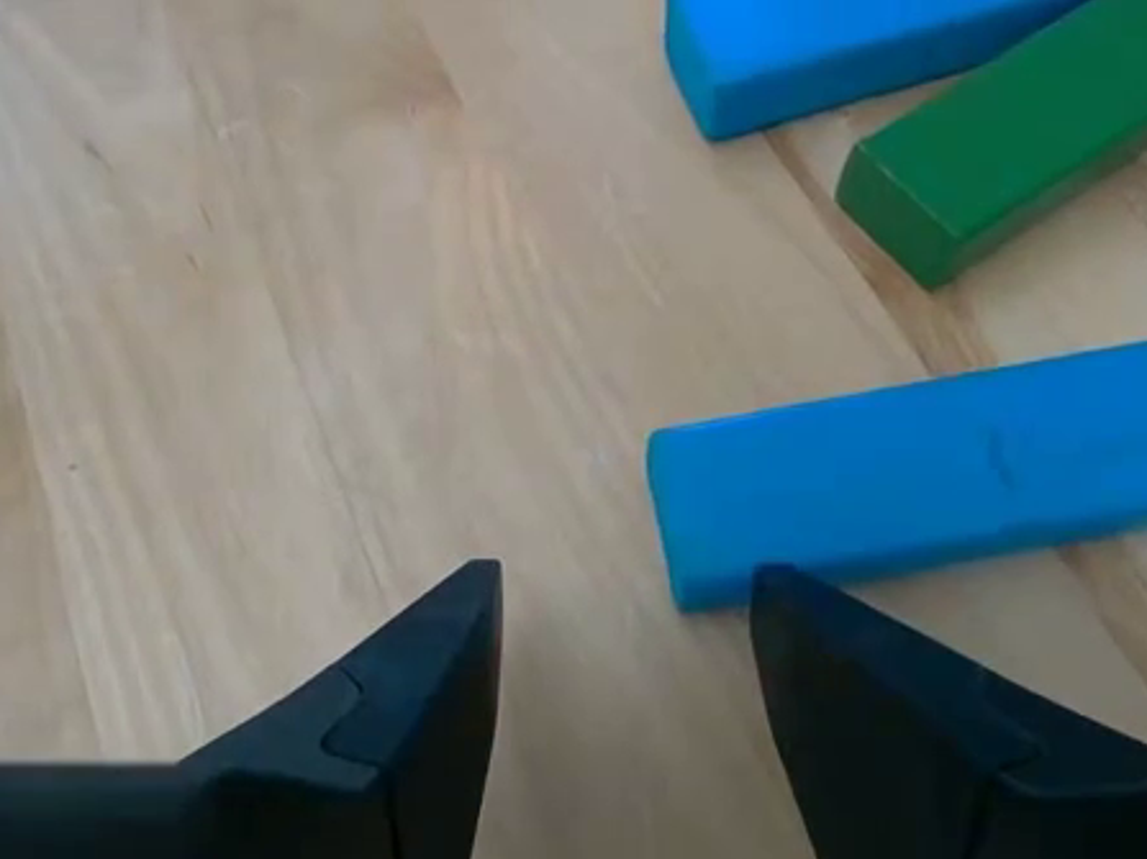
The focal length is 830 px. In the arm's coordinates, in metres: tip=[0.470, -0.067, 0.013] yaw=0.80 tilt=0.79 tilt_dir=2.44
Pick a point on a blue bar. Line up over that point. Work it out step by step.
Blue bar: at (945, 473)
Spot straight below the gripper: (629, 637)
Error right in the image ≈ 0.043 m
Error up in the image ≈ 0.018 m
Image right, in the arm's axes = (cos(yaw), sin(yaw)) = (cos(0.80), sin(0.80)) = (0.697, 0.717)
Image up, in the arm's axes = (-sin(yaw), cos(yaw)) = (-0.717, 0.697)
Move = error right × image right + error up × image up = 0.043 × (0.697, 0.717) + 0.018 × (-0.717, 0.697) = (0.017, 0.043) m
New position = tip + move = (0.470, -0.067) + (0.017, 0.043) = (0.487, -0.024) m
Length of the move = √(0.017² + 0.043²) = 0.046 m
Already lined up (within 0.02 m)? 0.046 ≥ 0.02, so no
